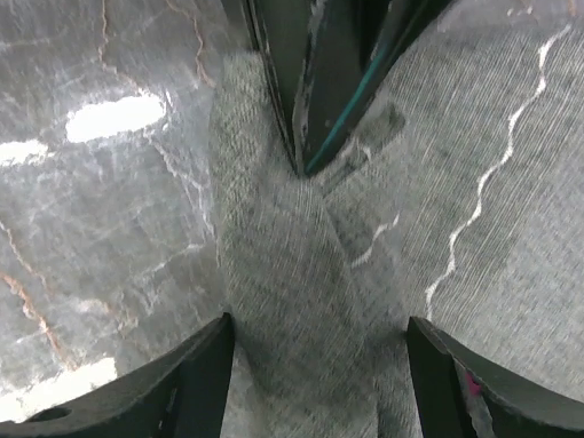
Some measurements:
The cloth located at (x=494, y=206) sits 9 cm from the gripper's fingertips.
